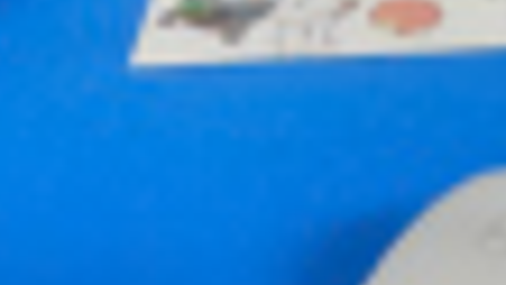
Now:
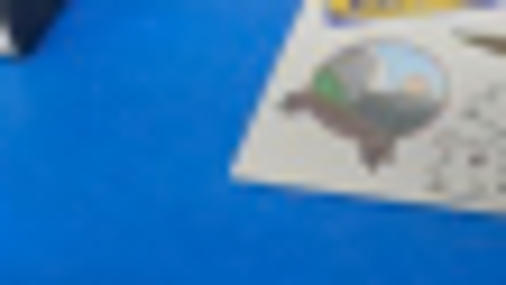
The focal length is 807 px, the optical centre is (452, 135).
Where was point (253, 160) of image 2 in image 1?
[145, 53]
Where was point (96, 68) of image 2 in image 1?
[13, 25]
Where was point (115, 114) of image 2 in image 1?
[34, 49]
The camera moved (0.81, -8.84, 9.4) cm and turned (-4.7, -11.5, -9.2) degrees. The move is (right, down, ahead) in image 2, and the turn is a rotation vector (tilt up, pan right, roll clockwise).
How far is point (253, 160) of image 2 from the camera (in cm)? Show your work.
In image 1: (145, 53)
Lens distortion: too large to triangulate
Depth by eye: about 26.2 cm
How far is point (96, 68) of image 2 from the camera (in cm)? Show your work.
In image 1: (13, 25)
Lens distortion: too large to triangulate
Depth by eye: about 29.4 cm
